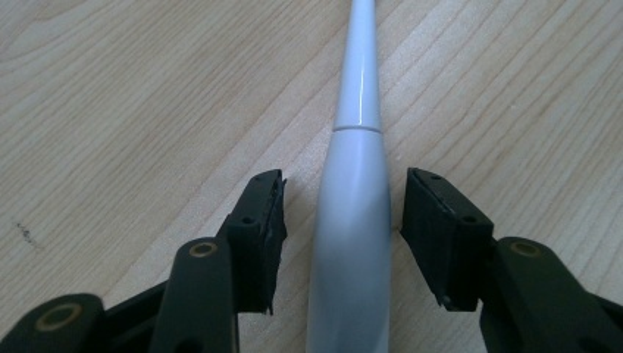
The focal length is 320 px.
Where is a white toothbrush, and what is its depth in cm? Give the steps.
Pixel: (351, 214)
Endpoints: (322, 175), (386, 178)
Size in the image = sqrt((386 - 322)^2 + (178 - 175)^2) = 64 px
Physical size: about 2.0 cm
Distance from the camera = focal length * physical size / size in the image = 320 * 2.0 / 64 = 10.0 cm
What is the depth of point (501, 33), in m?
0.115
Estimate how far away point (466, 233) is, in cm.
6.7
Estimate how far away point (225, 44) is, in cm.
12.6
